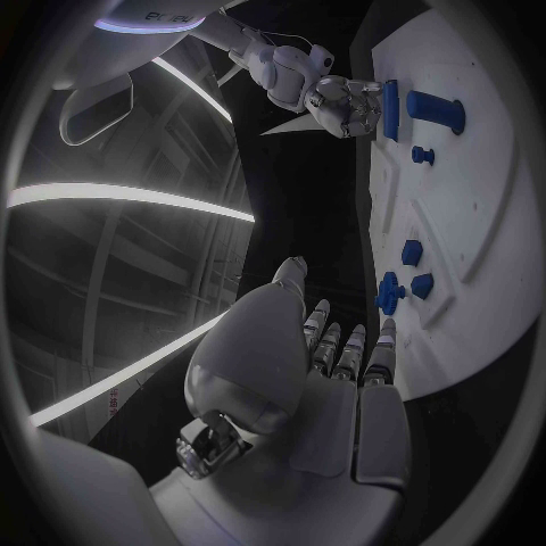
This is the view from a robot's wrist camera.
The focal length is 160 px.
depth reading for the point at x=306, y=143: 42.0 inches
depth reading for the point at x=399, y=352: 6.4 inches
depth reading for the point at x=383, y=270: 10.1 inches
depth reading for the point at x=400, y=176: 6.5 inches
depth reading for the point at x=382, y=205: 8.9 inches
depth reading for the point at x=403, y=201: 6.6 inches
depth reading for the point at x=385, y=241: 9.8 inches
